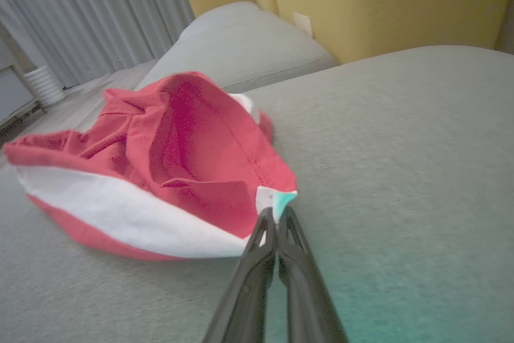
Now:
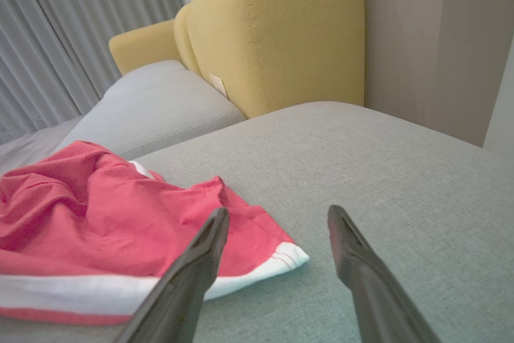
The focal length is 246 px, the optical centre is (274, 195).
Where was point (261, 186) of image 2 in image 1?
[408, 139]
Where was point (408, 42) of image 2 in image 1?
out of view
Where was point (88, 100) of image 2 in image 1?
[161, 44]
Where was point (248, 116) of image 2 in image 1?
[341, 61]
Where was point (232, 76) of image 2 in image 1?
[329, 11]
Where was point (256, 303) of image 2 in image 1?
[439, 299]
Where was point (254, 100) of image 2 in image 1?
[355, 41]
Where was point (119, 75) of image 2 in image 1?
[191, 17]
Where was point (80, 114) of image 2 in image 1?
[153, 57]
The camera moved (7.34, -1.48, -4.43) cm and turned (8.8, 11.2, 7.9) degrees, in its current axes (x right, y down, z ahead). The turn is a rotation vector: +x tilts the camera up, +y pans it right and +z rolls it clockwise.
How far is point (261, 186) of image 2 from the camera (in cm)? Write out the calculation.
Same point in image 1: (408, 139)
Lens distortion: small
With the camera's turn undone = (408, 139) rotated by (-8.8, -11.2, -7.9) degrees = (343, 168)
Disparity in x = 343 - 261 = 82 px
Pixels from centre = 343 - 274 = 69 px
Depth = (focal length * move right - pixels from centre * move ahead) / disparity = (246 * 7.34 - 69 * (-4.43)) / 82 = (1805.64 - (-305.67)) / 82 = 2111.31 / 82 = 25.7 cm
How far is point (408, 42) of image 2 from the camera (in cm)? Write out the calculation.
Same point in image 1: out of view, so can't triangulate
Estimated depth ≈ 50.6 cm
